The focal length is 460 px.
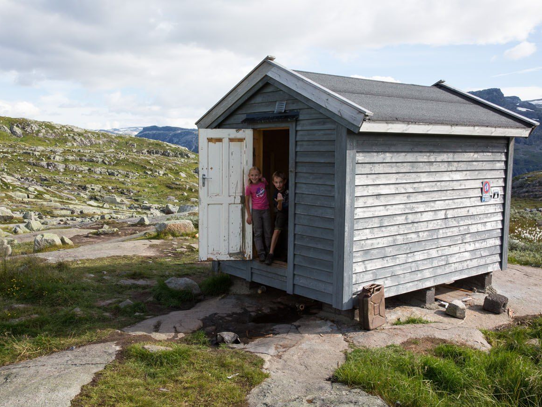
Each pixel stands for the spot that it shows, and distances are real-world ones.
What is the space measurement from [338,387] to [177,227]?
1068 cm

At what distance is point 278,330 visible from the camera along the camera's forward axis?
694 cm

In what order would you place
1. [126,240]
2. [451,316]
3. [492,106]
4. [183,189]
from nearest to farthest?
[451,316] < [492,106] < [126,240] < [183,189]

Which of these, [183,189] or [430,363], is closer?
[430,363]

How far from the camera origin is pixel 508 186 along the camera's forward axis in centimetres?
943

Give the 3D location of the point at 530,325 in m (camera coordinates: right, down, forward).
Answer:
(4.12, 1.93, 7.31)

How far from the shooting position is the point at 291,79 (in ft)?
23.6

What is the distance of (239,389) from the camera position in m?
4.83

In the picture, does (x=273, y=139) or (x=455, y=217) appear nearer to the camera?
(x=455, y=217)

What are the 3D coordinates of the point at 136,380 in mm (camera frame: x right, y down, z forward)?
(-1448, 1903, 4886)

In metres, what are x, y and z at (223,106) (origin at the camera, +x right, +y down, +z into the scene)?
(-0.89, -1.82, 8.56)

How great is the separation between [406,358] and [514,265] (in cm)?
777

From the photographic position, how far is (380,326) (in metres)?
6.91

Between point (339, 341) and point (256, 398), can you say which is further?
point (339, 341)

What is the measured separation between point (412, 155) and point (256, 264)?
3321 millimetres

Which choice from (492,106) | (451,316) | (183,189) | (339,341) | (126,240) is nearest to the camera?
(339,341)

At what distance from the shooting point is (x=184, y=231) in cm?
1493

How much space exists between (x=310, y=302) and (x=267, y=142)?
3758mm

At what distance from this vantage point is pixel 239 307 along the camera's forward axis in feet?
26.4

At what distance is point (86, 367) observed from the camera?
5156mm

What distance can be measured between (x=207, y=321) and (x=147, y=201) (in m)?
39.6

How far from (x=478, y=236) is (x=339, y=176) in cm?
394

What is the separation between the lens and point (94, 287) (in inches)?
336
